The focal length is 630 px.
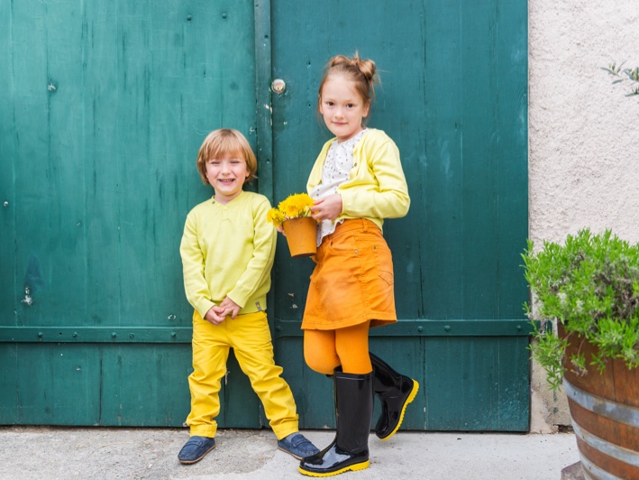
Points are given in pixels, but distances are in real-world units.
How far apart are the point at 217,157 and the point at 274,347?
3.00 ft

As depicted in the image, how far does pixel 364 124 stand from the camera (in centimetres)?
281

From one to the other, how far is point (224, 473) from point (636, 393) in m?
1.57

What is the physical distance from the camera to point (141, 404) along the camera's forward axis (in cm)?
296

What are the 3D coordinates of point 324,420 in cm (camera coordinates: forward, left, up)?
(292, -2, -84)

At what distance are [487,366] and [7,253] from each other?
230cm

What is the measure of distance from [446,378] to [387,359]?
28cm

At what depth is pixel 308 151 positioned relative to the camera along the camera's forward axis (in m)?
2.87

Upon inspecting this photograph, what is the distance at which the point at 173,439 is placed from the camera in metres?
2.83

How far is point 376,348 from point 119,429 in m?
1.29

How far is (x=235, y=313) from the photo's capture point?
8.80ft

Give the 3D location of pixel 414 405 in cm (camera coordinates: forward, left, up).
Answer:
(288, -43, -76)

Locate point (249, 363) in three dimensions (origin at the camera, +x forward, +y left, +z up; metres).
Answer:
(2.77, 0.31, -0.55)

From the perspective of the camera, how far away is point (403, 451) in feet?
8.71

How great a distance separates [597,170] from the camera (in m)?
2.78

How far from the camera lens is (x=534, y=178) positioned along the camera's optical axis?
111 inches

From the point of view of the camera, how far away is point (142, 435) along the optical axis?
114 inches

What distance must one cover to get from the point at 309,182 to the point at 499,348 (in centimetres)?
114
